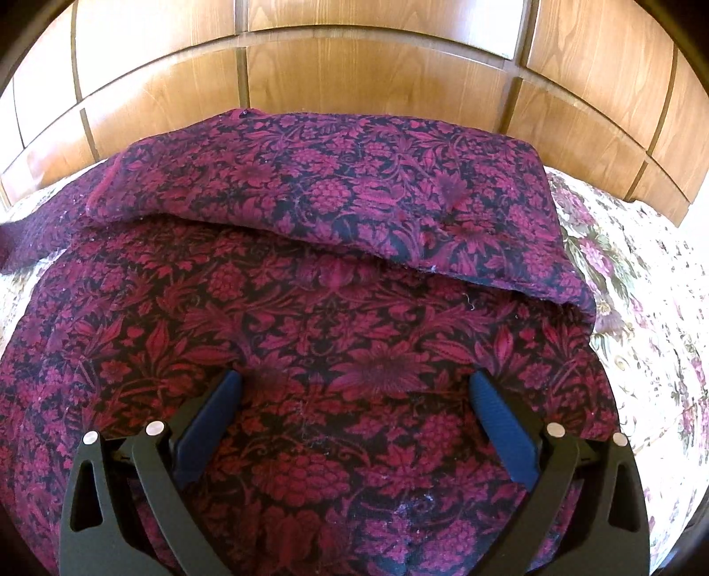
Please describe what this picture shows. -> The picture shows a dark fabric with a magenta floral pattern, partly folded over itself, lying on a lighter floral cloth in front of a curved wooden panelled surface, with two dark gripper jaws with blue pads at the lower left and lower right.
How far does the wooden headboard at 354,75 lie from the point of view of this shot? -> 28.4cm
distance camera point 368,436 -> 8.0cm
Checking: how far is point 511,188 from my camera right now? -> 15.5cm
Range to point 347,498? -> 6.7cm
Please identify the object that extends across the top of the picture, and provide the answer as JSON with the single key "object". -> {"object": "wooden headboard"}
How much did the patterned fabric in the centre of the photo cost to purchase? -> The purchase price of the fabric cannot be determined from the photo.
